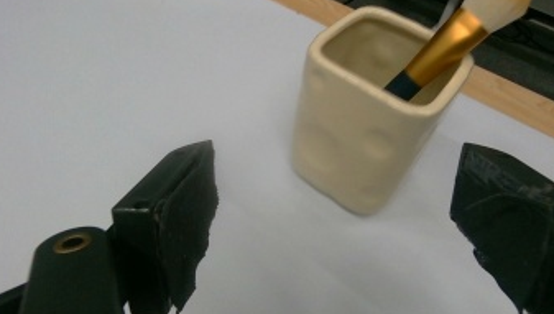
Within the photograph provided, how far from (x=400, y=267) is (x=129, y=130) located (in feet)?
0.744

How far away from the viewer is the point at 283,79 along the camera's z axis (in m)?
0.344

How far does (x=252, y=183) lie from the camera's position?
0.877ft

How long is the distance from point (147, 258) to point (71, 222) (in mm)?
200

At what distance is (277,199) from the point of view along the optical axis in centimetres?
26.0

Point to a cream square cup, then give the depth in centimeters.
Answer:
(370, 112), 18.3 centimeters

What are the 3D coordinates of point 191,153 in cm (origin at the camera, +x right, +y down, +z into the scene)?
(-2.1, -0.1, 9.0)

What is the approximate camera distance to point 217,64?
350 mm

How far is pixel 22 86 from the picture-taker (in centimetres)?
31.0

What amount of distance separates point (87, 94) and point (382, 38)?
0.800 feet

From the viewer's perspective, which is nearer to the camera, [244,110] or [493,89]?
[244,110]

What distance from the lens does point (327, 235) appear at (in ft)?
0.805

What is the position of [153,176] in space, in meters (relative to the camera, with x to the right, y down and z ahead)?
(-0.027, 0.004, 0.079)

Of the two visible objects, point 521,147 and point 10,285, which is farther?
point 521,147

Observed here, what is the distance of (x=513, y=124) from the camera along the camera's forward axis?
13.13 inches

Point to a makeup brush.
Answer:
(459, 27)

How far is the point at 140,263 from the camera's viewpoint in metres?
0.070

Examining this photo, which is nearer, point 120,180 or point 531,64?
point 120,180

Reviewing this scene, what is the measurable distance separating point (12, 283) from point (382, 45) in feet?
0.882
